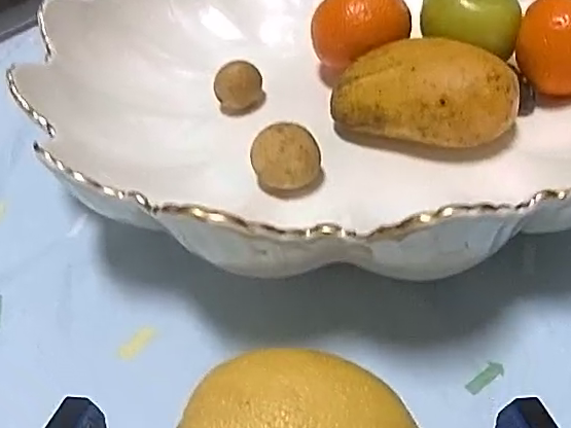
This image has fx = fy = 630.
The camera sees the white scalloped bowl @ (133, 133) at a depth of 265mm.
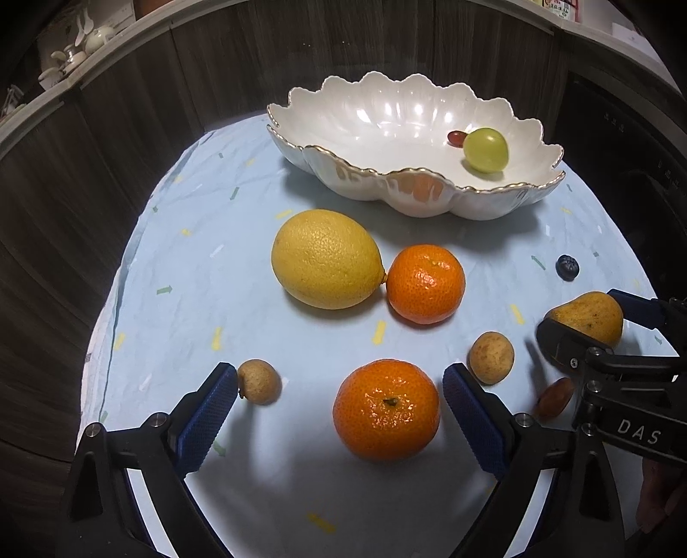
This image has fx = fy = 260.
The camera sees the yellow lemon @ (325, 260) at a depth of 123mm.
